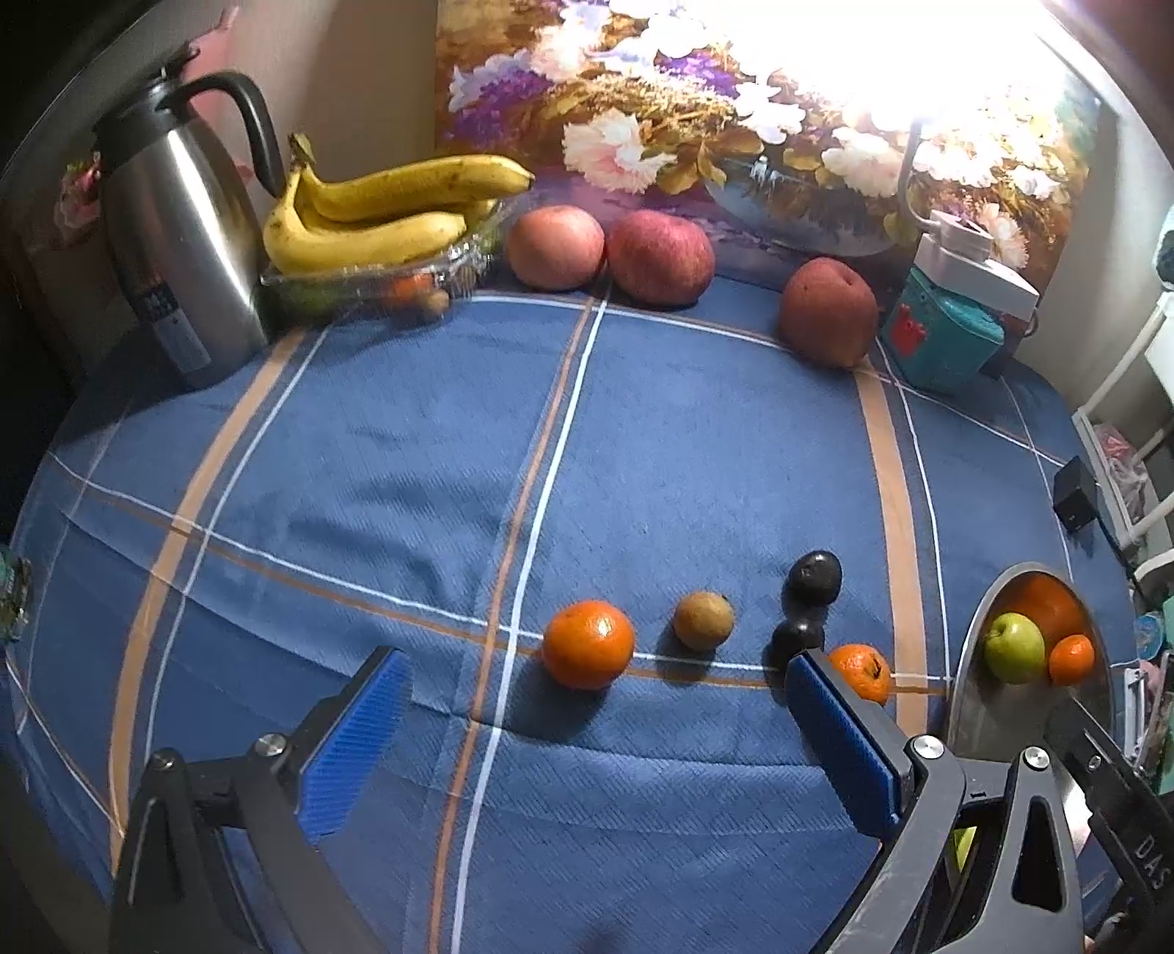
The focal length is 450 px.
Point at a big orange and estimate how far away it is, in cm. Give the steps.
Location: (588, 641)
Endpoints: (554, 678), (621, 611)
Apparent size = √((621 - 554)² + (678 - 611)²) = 95 px
Physical size ≈ 3.7 cm
Distance = focal length · physical size / apparent size = 450 · 3.7 / 95 = 17.5 cm
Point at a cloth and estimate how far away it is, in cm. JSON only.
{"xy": [226, 544], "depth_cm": 19.7}
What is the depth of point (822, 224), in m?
0.278
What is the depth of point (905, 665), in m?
0.188
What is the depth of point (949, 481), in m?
0.249
